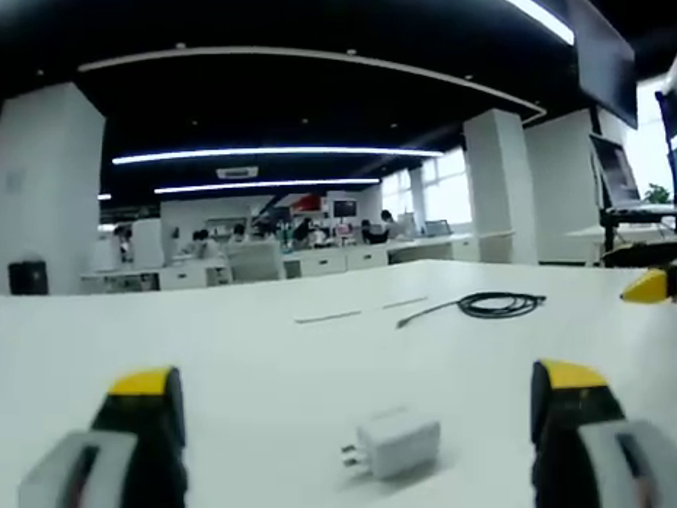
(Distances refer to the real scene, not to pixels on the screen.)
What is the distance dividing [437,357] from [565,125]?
5659 mm

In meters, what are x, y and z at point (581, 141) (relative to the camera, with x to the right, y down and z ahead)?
(4.039, -1.772, 3.643)

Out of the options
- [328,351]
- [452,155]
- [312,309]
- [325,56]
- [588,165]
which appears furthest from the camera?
[452,155]

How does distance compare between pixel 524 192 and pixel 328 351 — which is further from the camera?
pixel 524 192

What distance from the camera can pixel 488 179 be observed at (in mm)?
4166

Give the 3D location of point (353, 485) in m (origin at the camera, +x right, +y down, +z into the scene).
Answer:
(0.007, 0.148, 0.154)

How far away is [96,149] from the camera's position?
102.28 inches

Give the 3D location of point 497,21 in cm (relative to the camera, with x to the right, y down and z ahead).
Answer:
(156.9, -228.7, 207.7)

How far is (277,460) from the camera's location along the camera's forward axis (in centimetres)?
18.3

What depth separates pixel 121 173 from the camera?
481.4cm

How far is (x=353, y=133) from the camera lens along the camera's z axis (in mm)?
4928

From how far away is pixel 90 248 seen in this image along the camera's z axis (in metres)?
1.964

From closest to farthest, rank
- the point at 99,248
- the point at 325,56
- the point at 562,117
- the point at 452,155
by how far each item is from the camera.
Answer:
the point at 99,248 < the point at 325,56 < the point at 562,117 < the point at 452,155

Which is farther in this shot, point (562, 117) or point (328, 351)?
point (562, 117)

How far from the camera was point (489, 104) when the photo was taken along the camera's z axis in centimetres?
393.1

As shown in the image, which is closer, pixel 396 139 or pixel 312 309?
pixel 312 309

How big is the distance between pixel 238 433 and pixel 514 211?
14.988ft

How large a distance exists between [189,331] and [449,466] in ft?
1.702

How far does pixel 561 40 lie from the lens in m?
1.774

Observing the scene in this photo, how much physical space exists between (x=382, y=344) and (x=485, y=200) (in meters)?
4.563

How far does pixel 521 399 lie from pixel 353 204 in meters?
5.650

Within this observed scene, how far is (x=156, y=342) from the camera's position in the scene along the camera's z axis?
17.85 inches

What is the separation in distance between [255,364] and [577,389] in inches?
14.63
